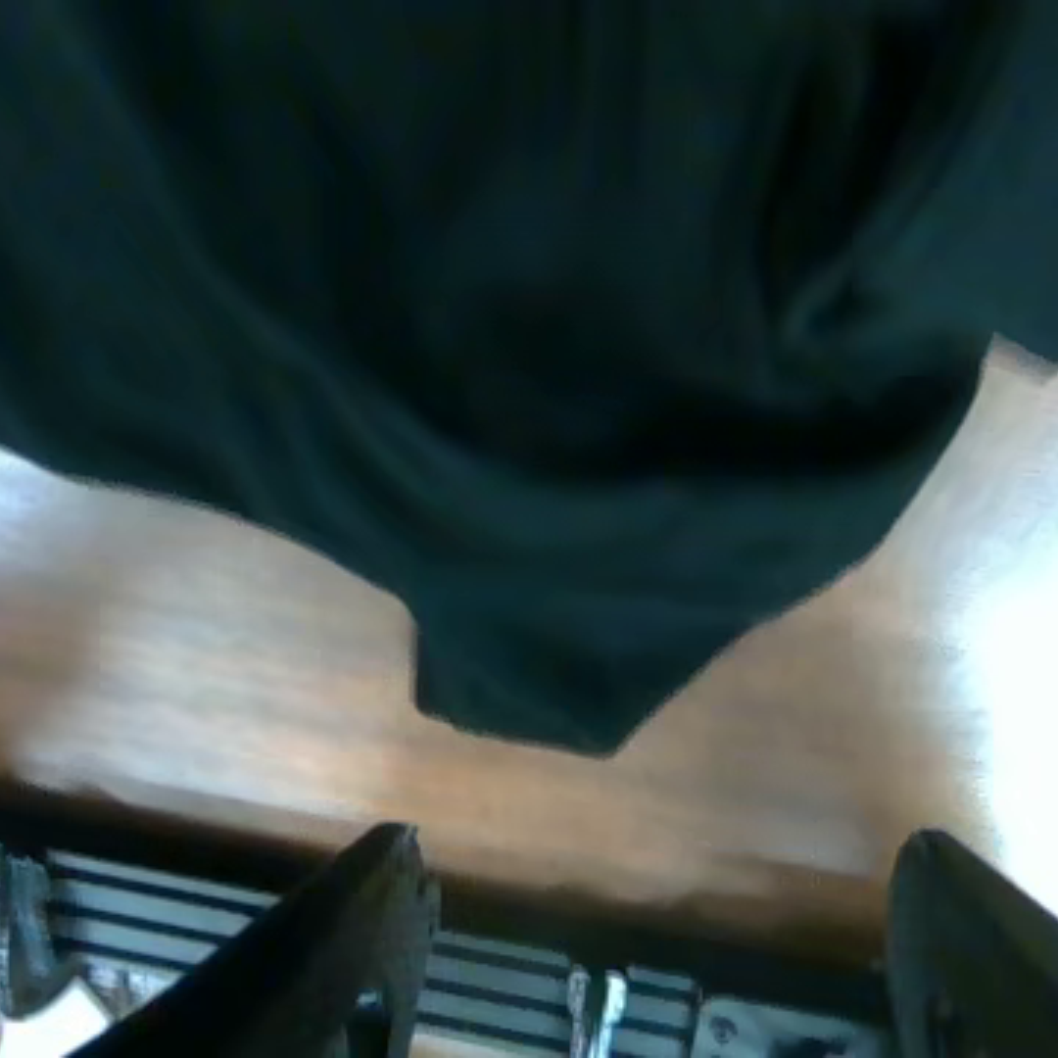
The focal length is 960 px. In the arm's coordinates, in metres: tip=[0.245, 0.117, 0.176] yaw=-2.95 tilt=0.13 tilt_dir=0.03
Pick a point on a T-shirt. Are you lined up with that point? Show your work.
T-shirt: at (518, 289)
Where the gripper would land: (743, 396)
Offset right in the image: about -0.061 m
Offset up in the image: about 0.027 m
Image right, in the arm's axes = (cos(yaw), sin(yaw)) = (cos(-2.95), sin(-2.95)) = (-0.982, -0.190)
Image up, in the arm's axes = (-sin(yaw), cos(yaw)) = (0.190, -0.982)
Move = offset right * image right + offset up * image up = -0.061 * (-0.982, -0.190) + 0.027 * (0.190, -0.982) = (0.065, -0.015) m
Target = tip + move = (0.245, 0.117) + (0.065, -0.015) = (0.310, 0.102) m
Distance to move = sqrt(0.065^2 + (-0.015)^2) = 0.067 m
Lined up (within 0.02 m)? 0.067 >= 0.02, so no
